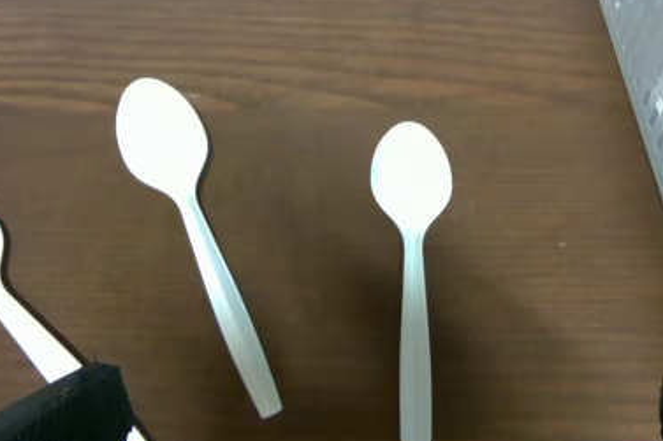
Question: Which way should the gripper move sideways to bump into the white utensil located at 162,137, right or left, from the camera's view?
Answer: left

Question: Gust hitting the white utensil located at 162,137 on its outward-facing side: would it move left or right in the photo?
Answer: right

